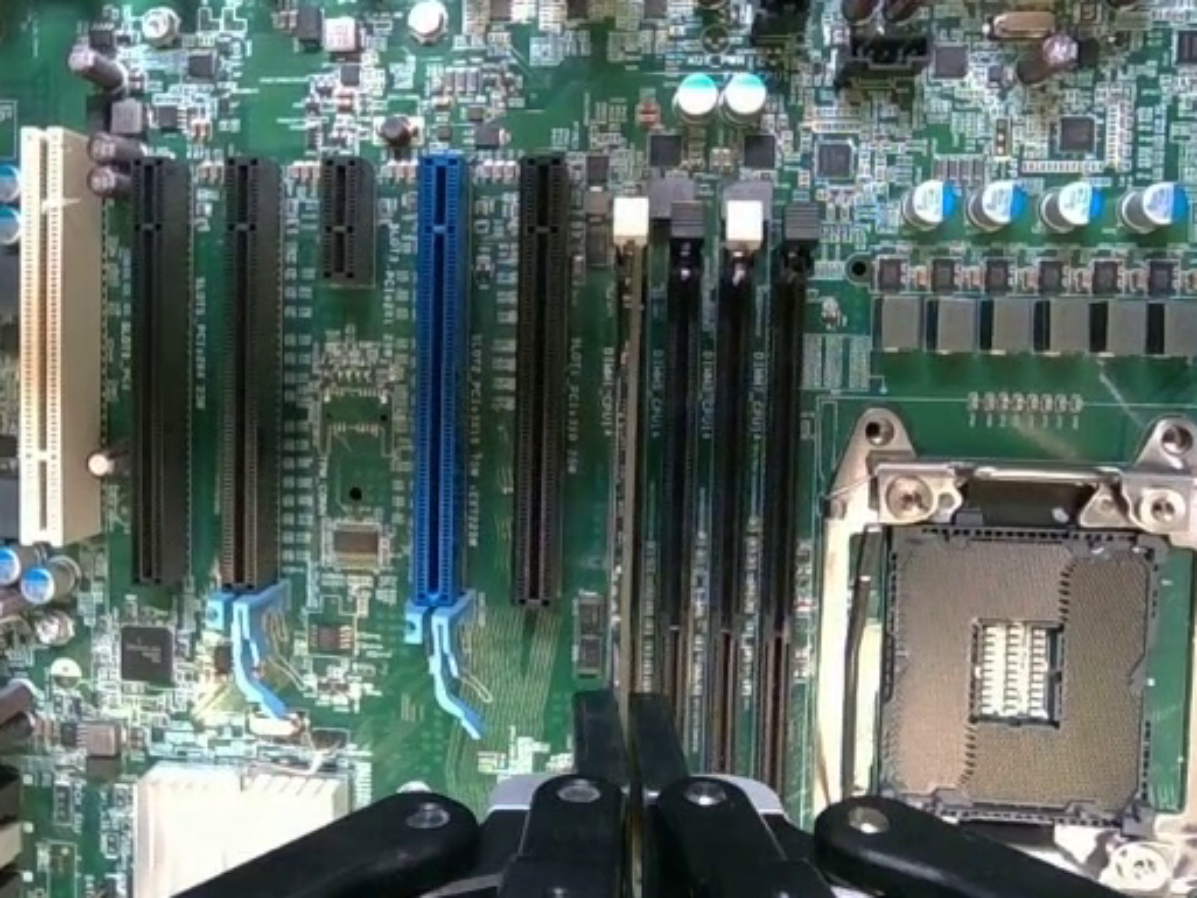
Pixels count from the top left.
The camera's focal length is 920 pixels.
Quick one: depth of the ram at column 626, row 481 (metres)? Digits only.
0.186
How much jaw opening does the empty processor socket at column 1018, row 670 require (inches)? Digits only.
1.9
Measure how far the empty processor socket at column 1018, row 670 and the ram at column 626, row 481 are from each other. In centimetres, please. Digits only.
8.7
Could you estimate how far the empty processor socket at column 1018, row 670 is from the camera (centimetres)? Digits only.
18.2
